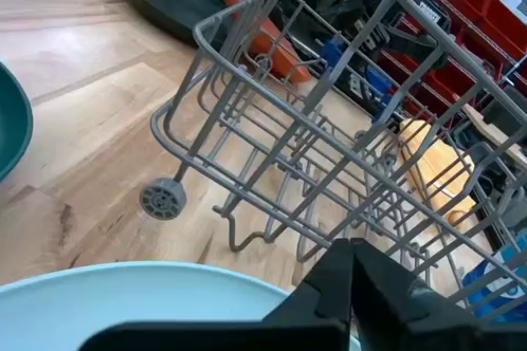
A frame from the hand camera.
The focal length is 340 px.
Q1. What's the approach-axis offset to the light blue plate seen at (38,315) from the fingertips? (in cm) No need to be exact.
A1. 2 centimetres

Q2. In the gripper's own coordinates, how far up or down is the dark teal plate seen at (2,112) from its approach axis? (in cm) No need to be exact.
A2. 3 centimetres up

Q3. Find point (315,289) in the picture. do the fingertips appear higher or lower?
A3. Higher

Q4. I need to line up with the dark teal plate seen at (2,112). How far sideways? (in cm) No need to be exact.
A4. 20 centimetres to the left

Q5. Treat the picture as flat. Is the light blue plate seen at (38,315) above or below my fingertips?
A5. Below

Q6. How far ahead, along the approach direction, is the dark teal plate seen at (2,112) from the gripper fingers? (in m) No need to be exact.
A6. 0.11 metres

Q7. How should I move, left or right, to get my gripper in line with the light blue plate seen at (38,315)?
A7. Left

